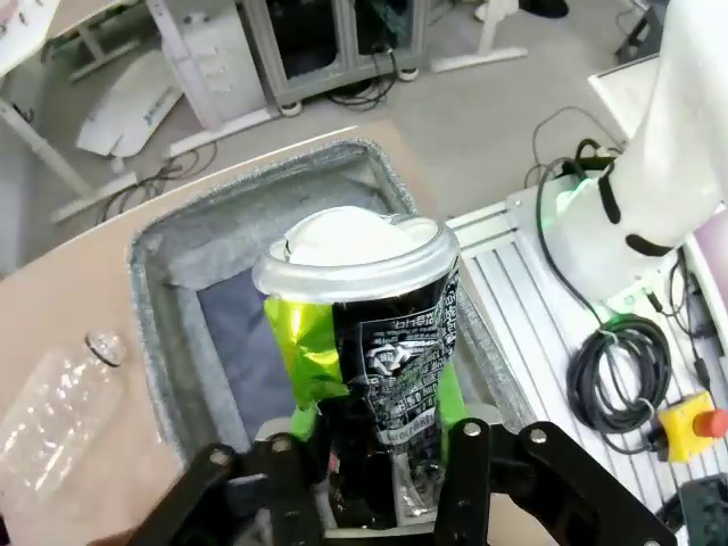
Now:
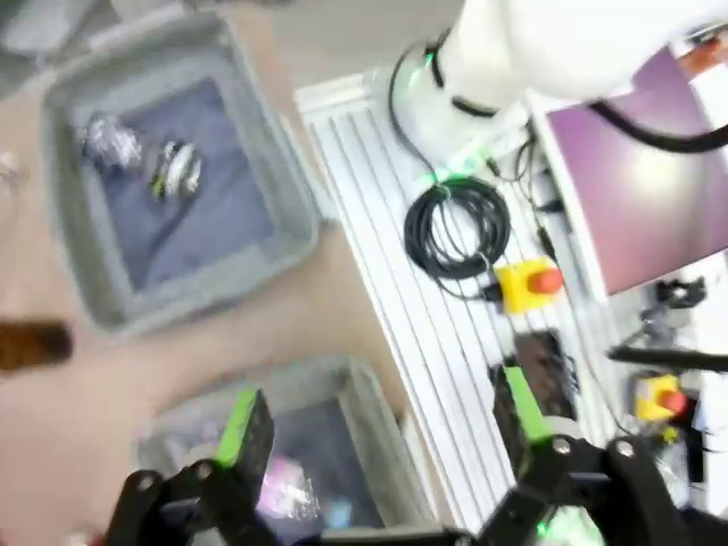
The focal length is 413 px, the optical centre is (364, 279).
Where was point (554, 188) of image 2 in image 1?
[705, 308]
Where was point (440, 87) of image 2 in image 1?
[614, 223]
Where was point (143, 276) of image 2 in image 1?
hidden
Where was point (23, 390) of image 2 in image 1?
out of view
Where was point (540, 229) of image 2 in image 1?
[697, 360]
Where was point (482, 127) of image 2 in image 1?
[653, 265]
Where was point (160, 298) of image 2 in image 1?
hidden
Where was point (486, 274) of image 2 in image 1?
[649, 422]
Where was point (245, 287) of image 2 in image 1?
hidden
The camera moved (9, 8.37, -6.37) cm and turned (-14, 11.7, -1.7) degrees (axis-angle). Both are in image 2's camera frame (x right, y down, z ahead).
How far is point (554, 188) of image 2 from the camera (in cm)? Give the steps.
Match in image 1: (705, 308)
Lens distortion: too large to triangulate
Estimated depth ≈ 62.2 cm
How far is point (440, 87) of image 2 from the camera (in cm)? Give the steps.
Match in image 1: (614, 223)
Lens distortion: too large to triangulate
Estimated depth ≈ 44.4 cm
